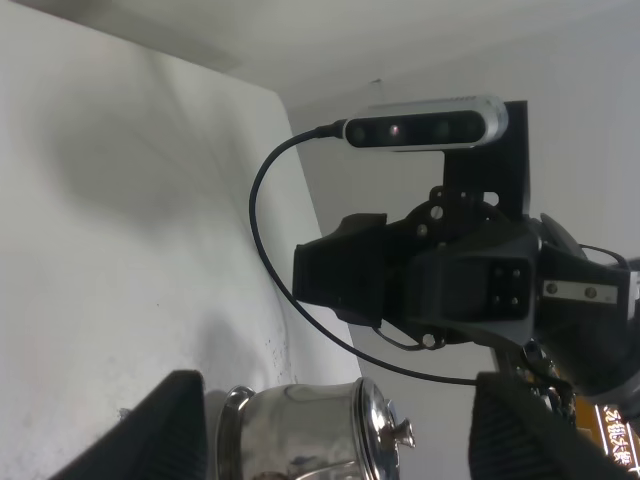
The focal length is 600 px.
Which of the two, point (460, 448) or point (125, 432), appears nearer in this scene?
point (125, 432)

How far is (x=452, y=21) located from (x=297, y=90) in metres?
0.193

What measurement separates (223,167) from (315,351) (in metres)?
0.210

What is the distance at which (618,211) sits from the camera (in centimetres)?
73.7

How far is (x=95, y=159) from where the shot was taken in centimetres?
29.3

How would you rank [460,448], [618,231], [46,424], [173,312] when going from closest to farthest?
[46,424]
[173,312]
[618,231]
[460,448]

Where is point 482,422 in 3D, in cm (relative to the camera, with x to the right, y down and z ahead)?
(2.9, 3.3, 11.4)

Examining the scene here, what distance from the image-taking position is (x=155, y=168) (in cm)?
34.9

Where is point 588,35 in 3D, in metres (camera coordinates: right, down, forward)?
(0.307, -0.243, 0.714)

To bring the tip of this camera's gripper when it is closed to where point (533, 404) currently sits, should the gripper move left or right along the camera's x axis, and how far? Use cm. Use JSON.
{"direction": "right", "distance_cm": 3.2}

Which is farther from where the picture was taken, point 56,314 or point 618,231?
point 618,231

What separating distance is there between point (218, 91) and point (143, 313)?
0.236 metres

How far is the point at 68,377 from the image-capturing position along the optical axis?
0.239 metres

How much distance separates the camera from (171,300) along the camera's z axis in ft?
1.093

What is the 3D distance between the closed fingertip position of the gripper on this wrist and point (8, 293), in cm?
15.2

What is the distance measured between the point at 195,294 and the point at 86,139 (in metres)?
0.115

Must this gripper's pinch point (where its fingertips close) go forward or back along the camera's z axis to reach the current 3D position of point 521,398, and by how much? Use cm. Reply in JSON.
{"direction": "back", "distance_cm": 1.9}

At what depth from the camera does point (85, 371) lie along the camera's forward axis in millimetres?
250

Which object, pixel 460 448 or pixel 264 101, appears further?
pixel 460 448

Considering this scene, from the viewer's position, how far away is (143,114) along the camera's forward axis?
13.76 inches

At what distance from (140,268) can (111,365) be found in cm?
5.8

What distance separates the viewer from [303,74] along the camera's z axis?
670 mm

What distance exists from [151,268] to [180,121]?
0.400ft

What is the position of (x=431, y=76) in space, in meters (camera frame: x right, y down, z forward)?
(0.133, -0.210, 0.763)

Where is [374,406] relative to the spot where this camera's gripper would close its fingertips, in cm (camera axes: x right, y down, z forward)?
(2.4, 6.1, 21.6)

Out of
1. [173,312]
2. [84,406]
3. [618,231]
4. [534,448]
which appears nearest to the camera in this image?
[534,448]

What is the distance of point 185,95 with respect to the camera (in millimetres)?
415
